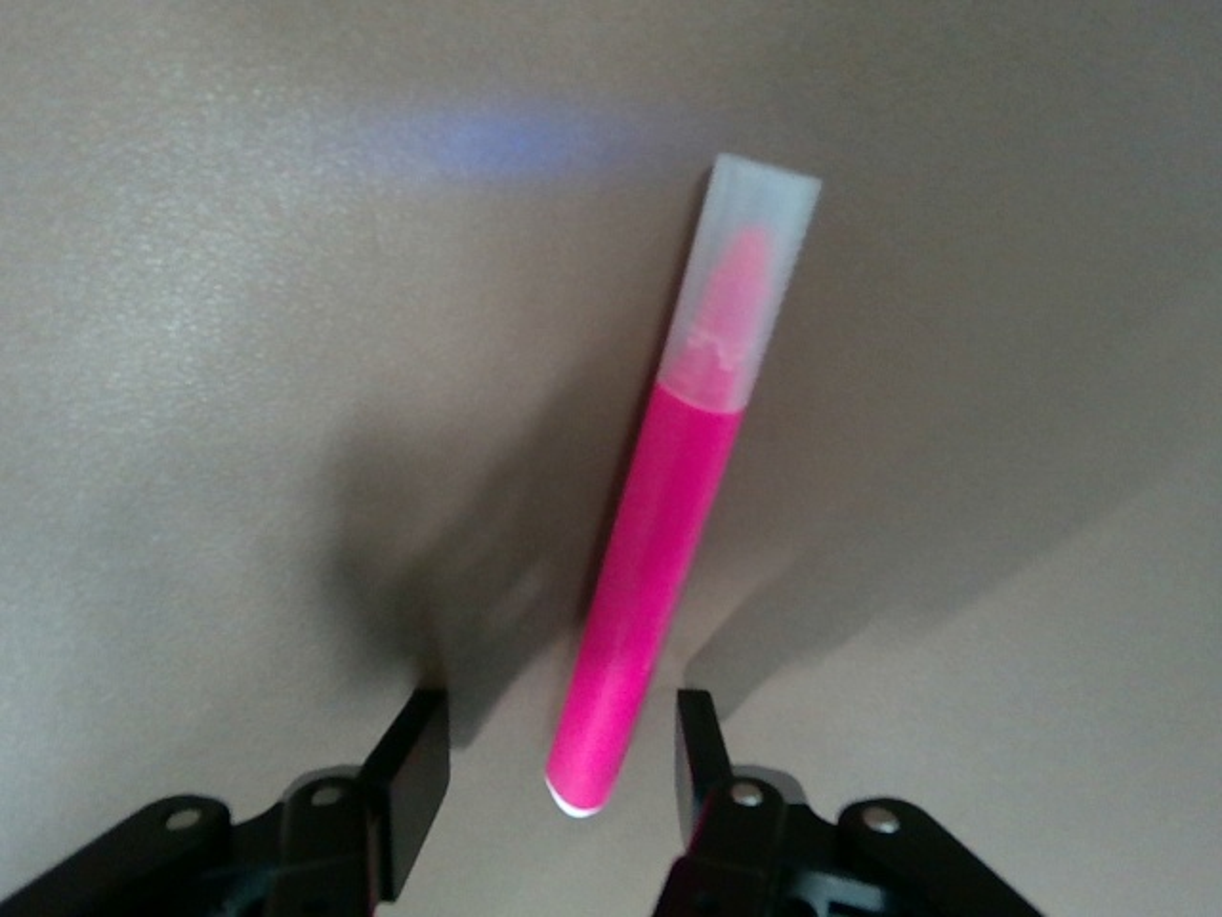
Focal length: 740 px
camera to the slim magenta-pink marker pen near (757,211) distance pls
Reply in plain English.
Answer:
Relative to the camera, the slim magenta-pink marker pen near (757,211) sits at a depth of 108 millimetres.
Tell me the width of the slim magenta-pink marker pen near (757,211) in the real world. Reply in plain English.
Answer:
The real-world width of the slim magenta-pink marker pen near (757,211) is close to 15 millimetres.
